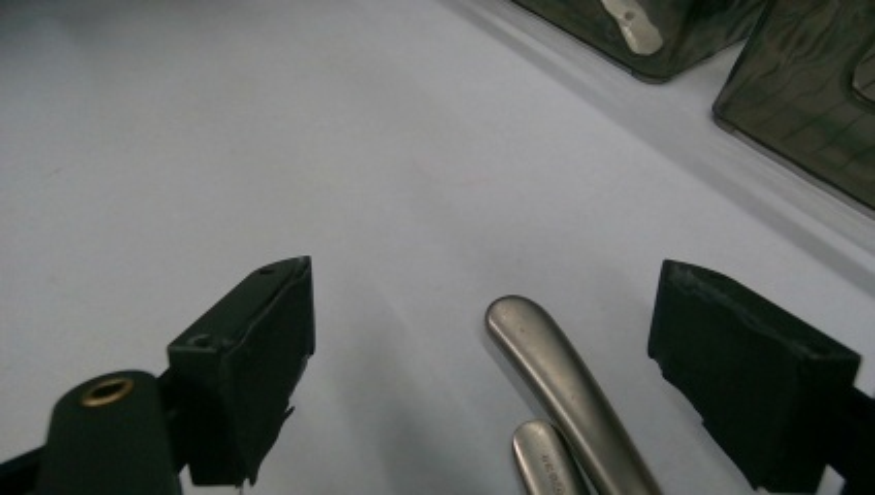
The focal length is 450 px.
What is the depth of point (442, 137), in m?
0.18
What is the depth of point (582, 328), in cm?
13.0
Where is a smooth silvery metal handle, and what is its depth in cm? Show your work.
Location: (529, 337)
Edge pixels: (552, 413), (595, 384)
Apparent span = √((595 - 552)² + (413 - 384)²) = 52 px
Actual span ≈ 1.4 cm
Distance from the camera = focal length × actual span / apparent span = 450 × 1.4 / 52 = 12.1 cm
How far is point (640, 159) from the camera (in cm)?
17.0
